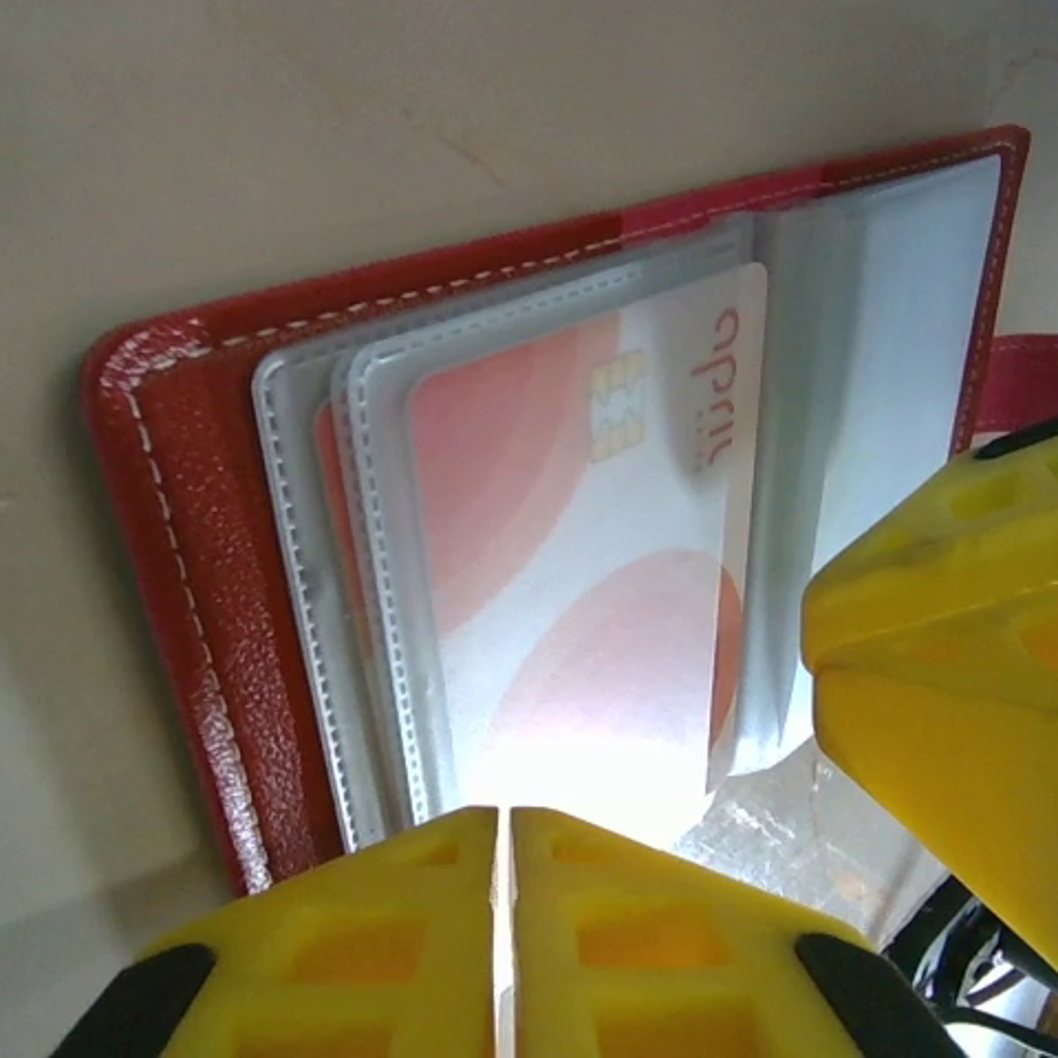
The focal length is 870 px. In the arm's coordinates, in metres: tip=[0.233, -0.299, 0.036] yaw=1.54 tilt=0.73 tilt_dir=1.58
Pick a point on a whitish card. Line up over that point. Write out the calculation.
Whitish card: pixel (589, 598)
Spot straight below the gripper: (450, 806)
Error right in the image ≈ 0.021 m
Error up in the image ≈ 0.020 m
Image right, in the arm's axes = (cos(yaw), sin(yaw)) = (cos(1.54), sin(1.54)) = (0.031, 1.000)
Image up, in the arm's axes = (-sin(yaw), cos(yaw)) = (-1.000, 0.031)
Move = error right × image right + error up × image up = 0.021 × (0.031, 1.000) + 0.020 × (-1.000, 0.031) = (-0.019, 0.022) m
Goal = tip + move = (0.233, -0.299) + (-0.019, 0.022) = (0.214, -0.277) m
Length of the move = √((-0.019)² + 0.022²) = 0.029 m
Lined up to begin with (within 0.02 m)? 0.029 ≥ 0.02, so no
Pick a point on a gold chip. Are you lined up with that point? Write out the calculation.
Gold chip: pixel (620, 402)
Spot straight below the gripper: (450, 806)
Error right in the image ≈ 0.026 m
Error up in the image ≈ 0.043 m
Image right, in the arm's axes = (cos(yaw), sin(yaw)) = (cos(1.54), sin(1.54)) = (0.031, 1.000)
Image up, in the arm's axes = (-sin(yaw), cos(yaw)) = (-1.000, 0.031)
Move = error right × image right + error up × image up = 0.026 × (0.031, 1.000) + 0.043 × (-1.000, 0.031) = (-0.042, 0.027) m
Goal = tip + move = (0.233, -0.299) + (-0.042, 0.027) = (0.191, -0.272) m
Length of the move = √((-0.042)² + 0.027²) = 0.050 m
Lined up (within 0.02 m)? 0.050 ≥ 0.02, so no
